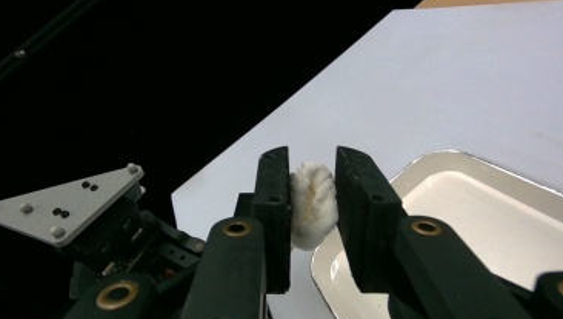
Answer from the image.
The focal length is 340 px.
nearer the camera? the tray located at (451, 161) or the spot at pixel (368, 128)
the tray located at (451, 161)
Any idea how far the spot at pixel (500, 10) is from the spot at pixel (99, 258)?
roughly 48.0 centimetres
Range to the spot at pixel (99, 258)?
roughly 20.1 centimetres
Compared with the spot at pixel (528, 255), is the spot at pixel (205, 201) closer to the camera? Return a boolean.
false
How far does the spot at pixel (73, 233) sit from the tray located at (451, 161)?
roughly 26.2 centimetres
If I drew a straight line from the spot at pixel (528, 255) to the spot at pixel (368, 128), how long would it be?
roughly 21.1 centimetres
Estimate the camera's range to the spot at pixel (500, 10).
roughly 39.1 centimetres
